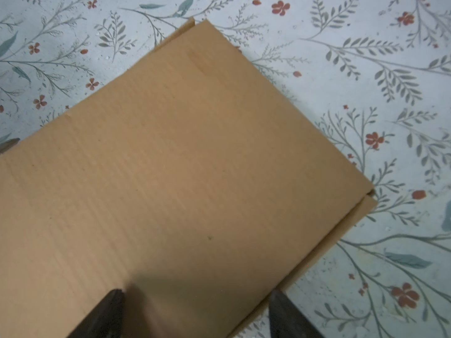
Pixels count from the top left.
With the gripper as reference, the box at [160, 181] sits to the left.
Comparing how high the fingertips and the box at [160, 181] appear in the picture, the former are lower.
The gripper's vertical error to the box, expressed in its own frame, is 3.7 centimetres up.
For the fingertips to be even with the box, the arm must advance 4.0 centimetres.
